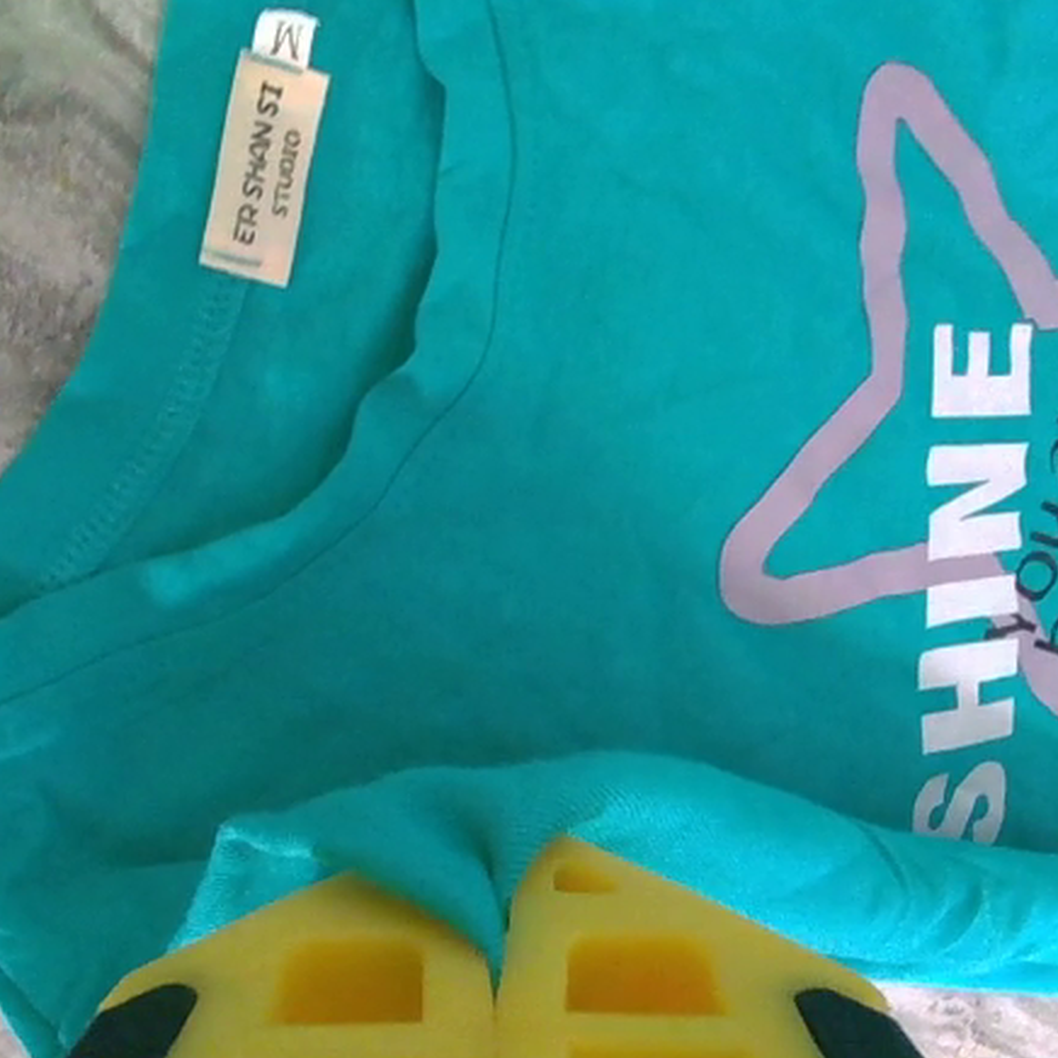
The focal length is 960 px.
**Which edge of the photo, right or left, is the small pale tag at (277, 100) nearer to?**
Left

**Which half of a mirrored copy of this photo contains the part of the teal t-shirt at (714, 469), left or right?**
Left

